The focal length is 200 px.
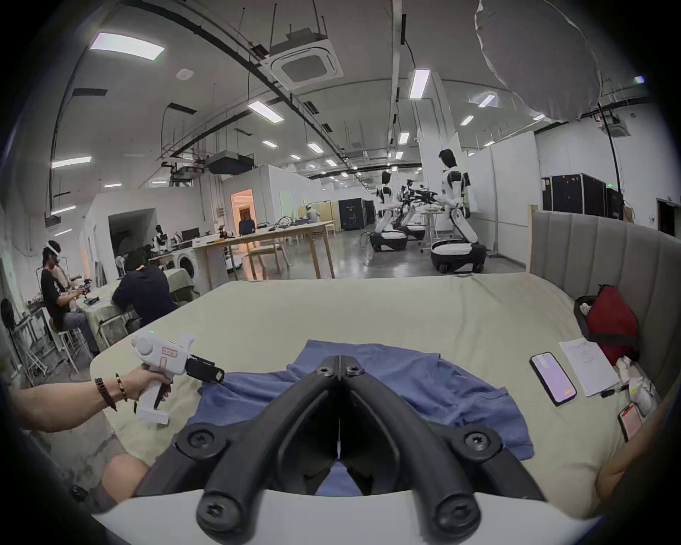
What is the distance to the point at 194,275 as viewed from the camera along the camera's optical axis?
7.649 ft

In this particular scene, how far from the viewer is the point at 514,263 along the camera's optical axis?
221.5 cm

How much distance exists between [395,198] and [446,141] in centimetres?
314.8

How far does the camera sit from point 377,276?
8.414 feet

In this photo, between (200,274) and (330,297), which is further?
(200,274)

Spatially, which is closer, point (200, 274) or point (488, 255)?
point (200, 274)

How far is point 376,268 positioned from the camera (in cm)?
293.9

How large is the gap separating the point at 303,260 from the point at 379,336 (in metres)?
3.698

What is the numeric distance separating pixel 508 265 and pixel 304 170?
8.660m

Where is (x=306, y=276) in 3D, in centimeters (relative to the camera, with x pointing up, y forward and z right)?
(-5.8, 298.1, -50.5)

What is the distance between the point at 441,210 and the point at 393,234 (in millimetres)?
1021

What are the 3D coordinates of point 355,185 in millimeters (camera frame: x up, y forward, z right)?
(3719, 8042, 619)

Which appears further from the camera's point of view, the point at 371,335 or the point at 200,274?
the point at 200,274

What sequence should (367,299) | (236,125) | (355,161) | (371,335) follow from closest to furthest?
(371,335) < (367,299) < (236,125) < (355,161)

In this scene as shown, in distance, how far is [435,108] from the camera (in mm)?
4142

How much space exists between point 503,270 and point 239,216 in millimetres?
8380

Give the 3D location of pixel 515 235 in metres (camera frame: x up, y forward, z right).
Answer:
(0.517, 2.083, 2.453)

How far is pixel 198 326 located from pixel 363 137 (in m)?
9.663

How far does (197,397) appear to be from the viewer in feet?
1.140

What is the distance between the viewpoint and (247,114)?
3428 mm

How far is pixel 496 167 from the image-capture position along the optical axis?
85.31 inches

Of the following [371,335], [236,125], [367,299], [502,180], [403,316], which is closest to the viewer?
[371,335]

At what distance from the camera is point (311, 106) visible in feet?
18.654
